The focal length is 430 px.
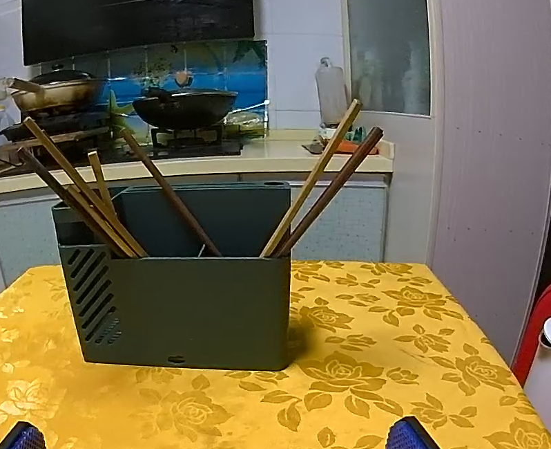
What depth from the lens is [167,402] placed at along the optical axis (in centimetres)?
32.9

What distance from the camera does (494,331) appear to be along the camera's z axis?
0.914 m

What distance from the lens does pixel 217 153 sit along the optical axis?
1149 mm

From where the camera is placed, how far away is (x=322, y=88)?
4.840 feet

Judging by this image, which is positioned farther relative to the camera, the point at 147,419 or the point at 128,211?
the point at 128,211

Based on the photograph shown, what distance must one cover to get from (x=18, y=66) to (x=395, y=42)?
1.389m

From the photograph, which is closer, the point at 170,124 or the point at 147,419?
the point at 147,419

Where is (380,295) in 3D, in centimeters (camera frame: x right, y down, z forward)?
(13.9, 8.8, 54.3)

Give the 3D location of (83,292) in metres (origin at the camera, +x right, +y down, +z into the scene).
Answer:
(-0.177, 0.059, 0.362)

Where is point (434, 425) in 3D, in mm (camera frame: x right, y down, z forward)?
(137, 156, 305)

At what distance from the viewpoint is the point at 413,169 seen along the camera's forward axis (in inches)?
36.61

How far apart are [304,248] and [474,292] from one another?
1.487 ft

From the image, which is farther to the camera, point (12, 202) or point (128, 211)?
point (12, 202)

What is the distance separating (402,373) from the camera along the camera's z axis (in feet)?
1.231

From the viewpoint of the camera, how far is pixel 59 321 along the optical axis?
0.464 metres

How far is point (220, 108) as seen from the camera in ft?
4.083

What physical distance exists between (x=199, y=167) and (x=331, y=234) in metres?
0.377

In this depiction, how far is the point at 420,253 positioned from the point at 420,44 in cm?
45.6

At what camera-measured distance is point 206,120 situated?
49.35 inches

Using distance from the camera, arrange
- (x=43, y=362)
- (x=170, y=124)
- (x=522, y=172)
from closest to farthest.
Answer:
1. (x=43, y=362)
2. (x=522, y=172)
3. (x=170, y=124)

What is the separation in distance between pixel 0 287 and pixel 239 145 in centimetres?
85.6

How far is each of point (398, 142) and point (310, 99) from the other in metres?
0.626

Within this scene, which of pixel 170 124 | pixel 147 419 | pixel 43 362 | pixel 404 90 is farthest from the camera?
pixel 170 124
